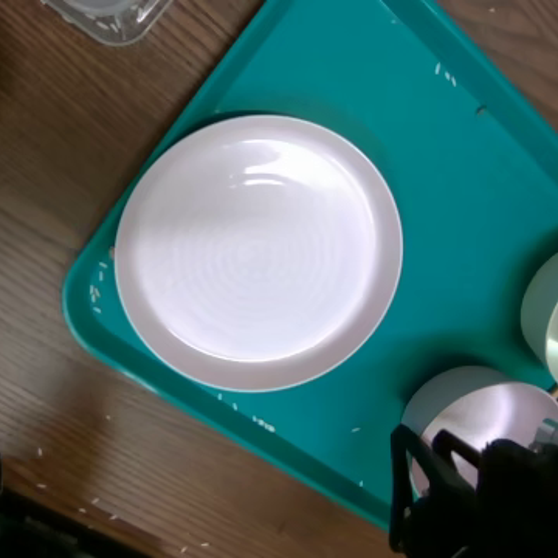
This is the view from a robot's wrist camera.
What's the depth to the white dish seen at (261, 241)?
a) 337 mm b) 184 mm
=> a)
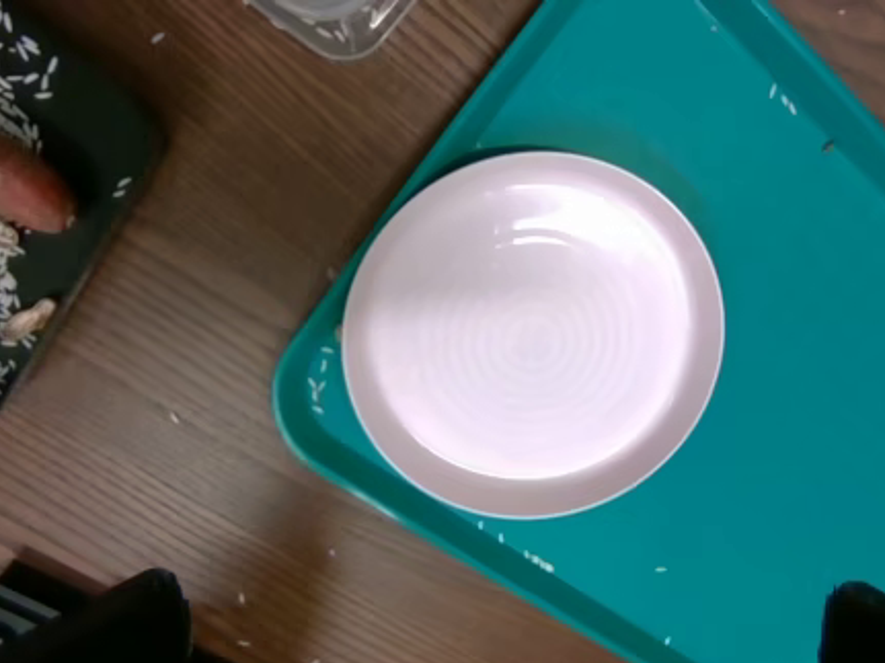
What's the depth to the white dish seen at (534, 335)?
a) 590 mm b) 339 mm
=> b)
